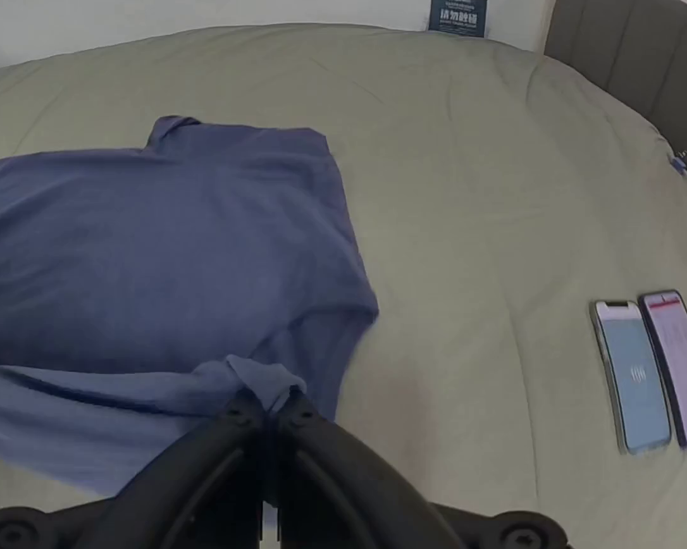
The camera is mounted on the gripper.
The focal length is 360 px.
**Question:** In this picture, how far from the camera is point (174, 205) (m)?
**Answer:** Approximately 0.302 m.

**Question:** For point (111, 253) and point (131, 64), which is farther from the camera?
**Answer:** Farther: point (131, 64)

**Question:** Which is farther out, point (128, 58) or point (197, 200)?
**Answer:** Point (128, 58), it's more distant.

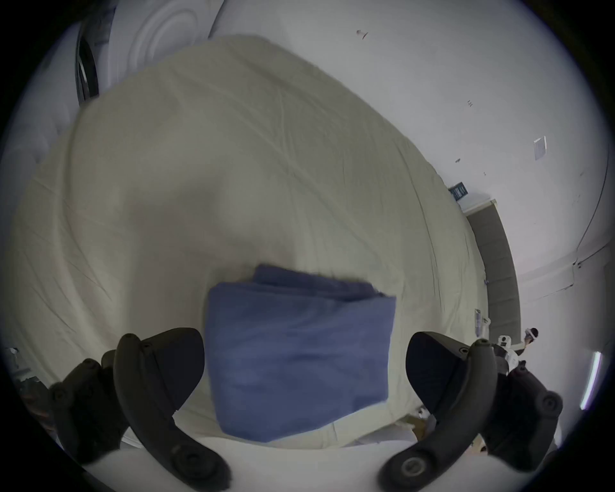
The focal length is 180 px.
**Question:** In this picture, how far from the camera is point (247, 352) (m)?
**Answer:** Approximately 0.131 m.

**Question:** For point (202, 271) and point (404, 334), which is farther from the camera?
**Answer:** Farther: point (404, 334)

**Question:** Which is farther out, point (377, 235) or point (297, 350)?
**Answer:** Point (377, 235), it's more distant.

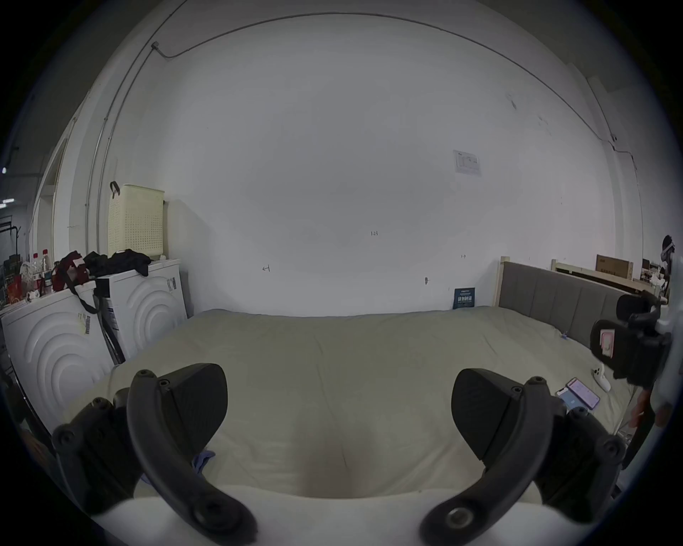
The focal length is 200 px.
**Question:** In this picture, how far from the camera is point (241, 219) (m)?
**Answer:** Approximately 1.093 m.

